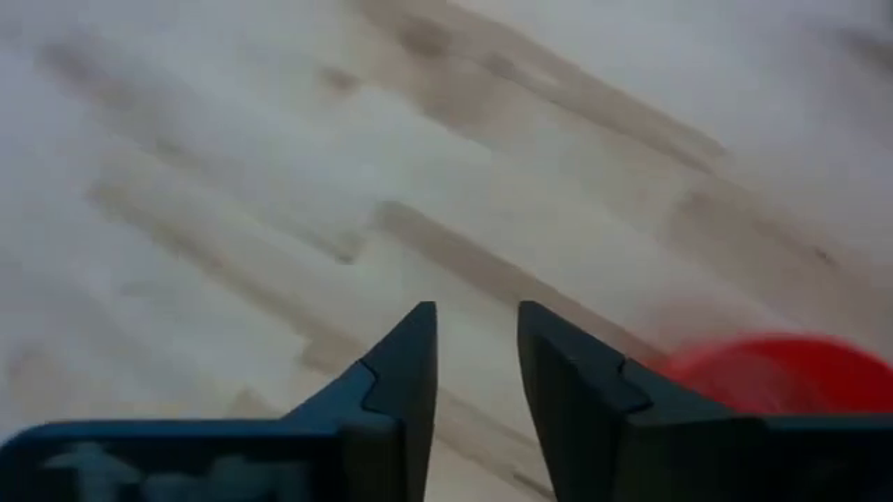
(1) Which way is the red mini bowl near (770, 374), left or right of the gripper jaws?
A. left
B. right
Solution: B. right
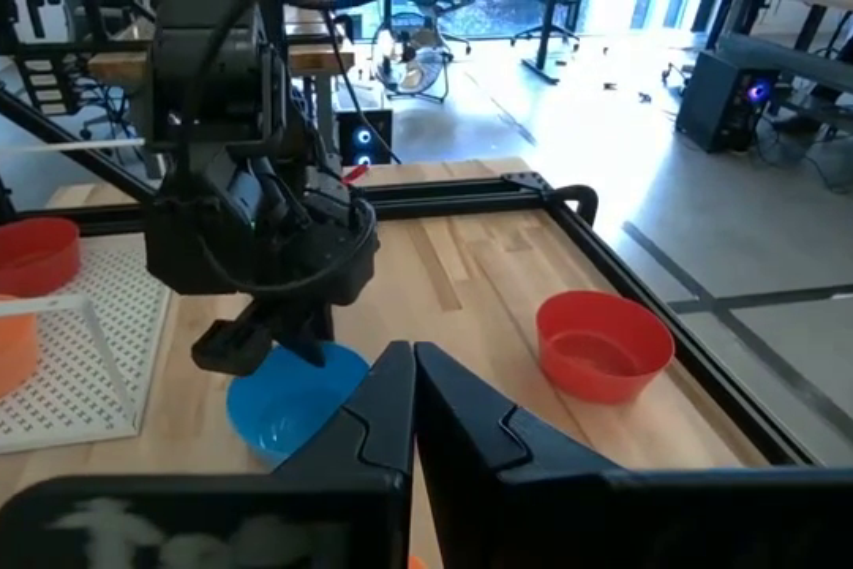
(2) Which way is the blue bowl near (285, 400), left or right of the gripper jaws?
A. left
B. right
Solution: A. left
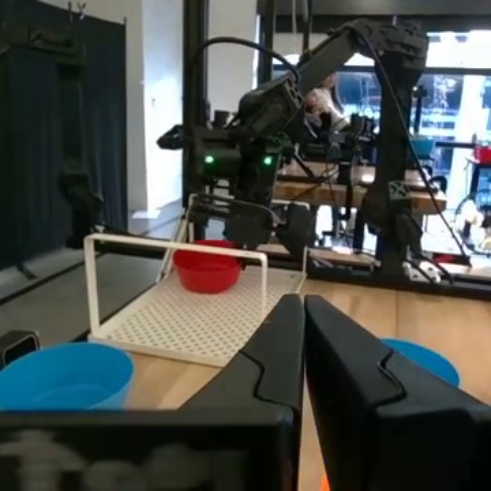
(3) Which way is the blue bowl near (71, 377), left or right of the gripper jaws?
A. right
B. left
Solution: B. left
